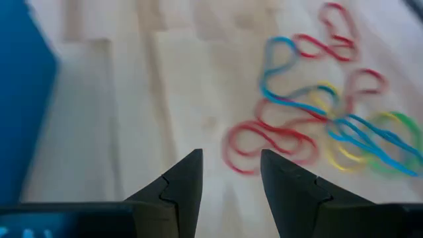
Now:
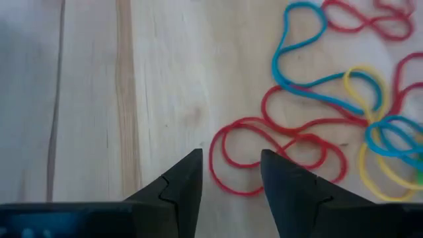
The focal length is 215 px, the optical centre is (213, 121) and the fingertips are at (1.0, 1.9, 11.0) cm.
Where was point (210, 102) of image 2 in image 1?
[219, 113]
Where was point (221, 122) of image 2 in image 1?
[228, 126]
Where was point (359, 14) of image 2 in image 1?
[320, 44]
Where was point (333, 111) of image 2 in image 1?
[305, 113]
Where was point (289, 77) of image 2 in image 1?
[272, 91]
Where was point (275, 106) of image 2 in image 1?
[265, 112]
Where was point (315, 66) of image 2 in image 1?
[290, 83]
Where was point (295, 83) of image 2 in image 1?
[277, 95]
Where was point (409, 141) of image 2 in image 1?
[357, 130]
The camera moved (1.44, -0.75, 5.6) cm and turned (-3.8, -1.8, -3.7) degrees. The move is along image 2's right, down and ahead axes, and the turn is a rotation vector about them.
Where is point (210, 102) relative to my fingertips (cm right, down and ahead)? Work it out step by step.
Same point in image 1: (219, 113)
Lens distortion: small
Without the rotation = (219, 113) rotated by (3.8, 1.8, 3.7) degrees = (227, 99)
Shift in x = 227 - 210 = 17 px
Pixels from centre = 227 - 213 = 14 px
Depth = (focal length × move right - pixels from centre × move ahead) / shift = (215 × 1.44 - 14 × 5.6) / 17 = (309.6 - 78.4) / 17 = 231.2 / 17 = 13.6 cm
Right of the camera = (x - centre x) × depth / focal length = (210 - 213) × 13.6 / 215 = -0.2 cm
Down from the camera = (y - centre y) × depth / focal length = (102 - 121) × 13.6 / 215 = -1.2 cm
From the fingertips = (right, down, depth) - fingertips = (-0.2, -1.2, 13.6) - (1.0, 1.9, 11.0) = (-1.2, -3.1, 2.6) cm
If I closed now, would that point be between the fingertips? no
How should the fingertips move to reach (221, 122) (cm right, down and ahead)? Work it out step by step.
Same point in image 1: (228, 126)
Lens distortion: small
Without the rotation = (228, 126) rotated by (3.8, 1.8, 3.7) degrees = (235, 113)
Shift in x = 235 - 221 = 14 px
Pixels from centre = 235 - 213 = 22 px
Depth = (focal length × move right - pixels from centre × move ahead) / shift = (215 × 1.44 - 22 × 5.6) / 14 = (309.6 - 123.2) / 14 = 186.4 / 14 = 13.3 cm
Right of the camera = (x - centre x) × depth / focal length = (221 - 213) × 13.3 / 215 = 0.5 cm
Down from the camera = (y - centre y) × depth / focal length = (122 - 121) × 13.3 / 215 = 0.1 cm
From the fingertips = (right, down, depth) - fingertips = (0.5, 0.1, 13.3) - (1.0, 1.9, 11.0) = (-0.5, -1.8, 2.3) cm
If I closed now, would that point be between the fingertips? no
